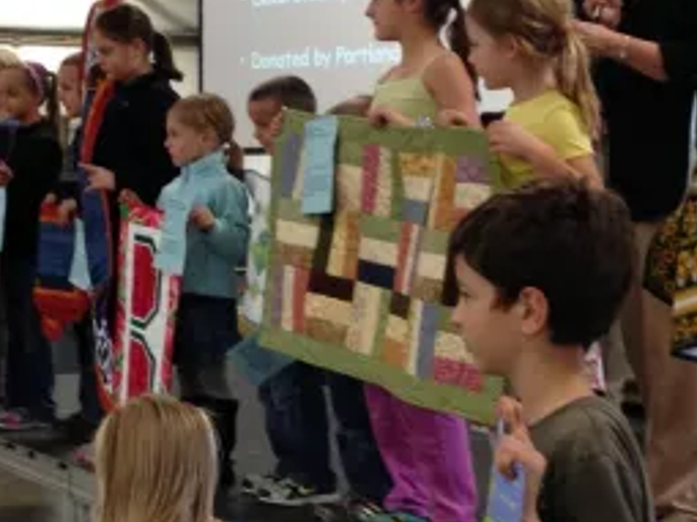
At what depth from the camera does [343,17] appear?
8.85 m

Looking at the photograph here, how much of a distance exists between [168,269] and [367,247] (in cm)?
82

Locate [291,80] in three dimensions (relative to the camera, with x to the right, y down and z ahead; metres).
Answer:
(-0.18, -0.57, 5.20)

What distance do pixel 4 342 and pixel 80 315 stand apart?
0.51 metres

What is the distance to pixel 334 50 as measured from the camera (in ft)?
29.0

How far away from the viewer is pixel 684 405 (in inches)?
151

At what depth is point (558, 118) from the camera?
3.34m

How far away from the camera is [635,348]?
162 inches

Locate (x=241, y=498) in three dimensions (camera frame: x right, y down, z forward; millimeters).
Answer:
(-291, 651, 4422)

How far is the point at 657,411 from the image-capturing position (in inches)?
152

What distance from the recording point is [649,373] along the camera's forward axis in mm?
3861

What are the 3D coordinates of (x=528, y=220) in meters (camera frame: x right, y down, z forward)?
(0.19, -0.04, 1.78)

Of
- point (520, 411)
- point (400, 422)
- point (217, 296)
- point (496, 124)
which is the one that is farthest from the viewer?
point (217, 296)

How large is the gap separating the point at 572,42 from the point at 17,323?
3.04m

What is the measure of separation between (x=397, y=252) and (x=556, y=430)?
205 centimetres

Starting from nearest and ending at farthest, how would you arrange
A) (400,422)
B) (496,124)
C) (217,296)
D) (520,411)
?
(520,411)
(496,124)
(400,422)
(217,296)

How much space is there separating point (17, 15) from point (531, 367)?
74.5 ft

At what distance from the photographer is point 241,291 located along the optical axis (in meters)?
4.74

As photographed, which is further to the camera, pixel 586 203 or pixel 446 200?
pixel 446 200

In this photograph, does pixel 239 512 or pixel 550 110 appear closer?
pixel 550 110

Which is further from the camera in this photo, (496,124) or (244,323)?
(244,323)

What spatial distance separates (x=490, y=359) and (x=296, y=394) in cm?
264

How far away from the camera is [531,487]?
63.8 inches
